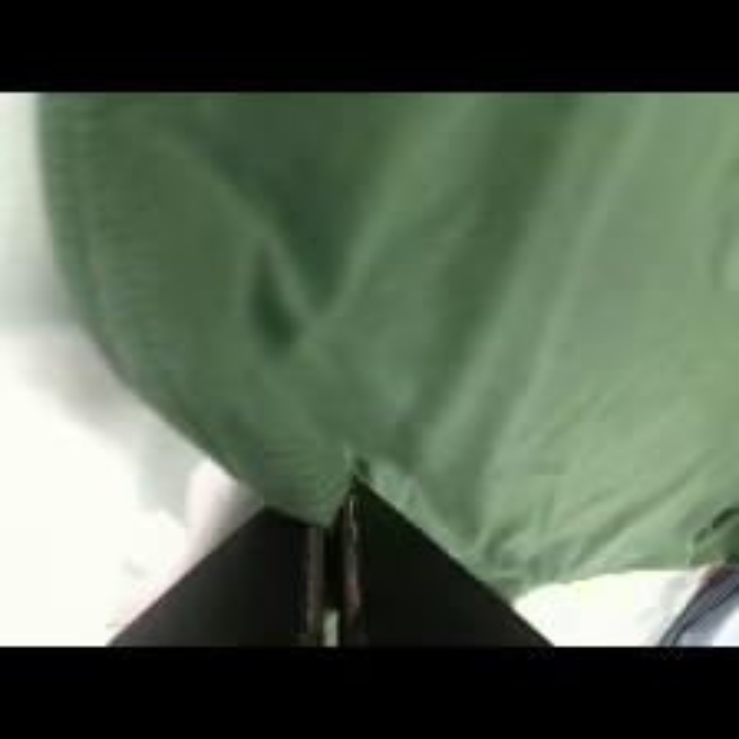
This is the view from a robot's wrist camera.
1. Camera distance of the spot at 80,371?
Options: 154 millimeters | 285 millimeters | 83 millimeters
154 millimeters
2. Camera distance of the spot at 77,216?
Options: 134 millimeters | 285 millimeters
134 millimeters
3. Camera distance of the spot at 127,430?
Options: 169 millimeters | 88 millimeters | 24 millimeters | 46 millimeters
169 millimeters
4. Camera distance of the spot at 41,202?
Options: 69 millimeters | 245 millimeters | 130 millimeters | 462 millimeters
130 millimeters
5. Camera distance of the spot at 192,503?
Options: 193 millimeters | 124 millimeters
193 millimeters
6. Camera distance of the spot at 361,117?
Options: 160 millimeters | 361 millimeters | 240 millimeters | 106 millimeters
160 millimeters
